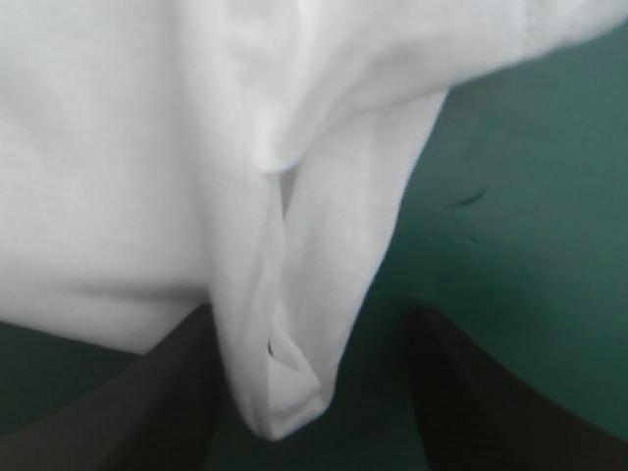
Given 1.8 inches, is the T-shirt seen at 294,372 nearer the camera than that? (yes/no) no
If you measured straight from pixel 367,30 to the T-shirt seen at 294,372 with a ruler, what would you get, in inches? 2.9 inches
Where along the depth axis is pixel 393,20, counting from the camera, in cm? 7.4 centimeters
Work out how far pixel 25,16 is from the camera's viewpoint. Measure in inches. 4.1 inches
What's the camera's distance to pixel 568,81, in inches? 4.3 inches
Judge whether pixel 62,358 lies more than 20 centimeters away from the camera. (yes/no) no
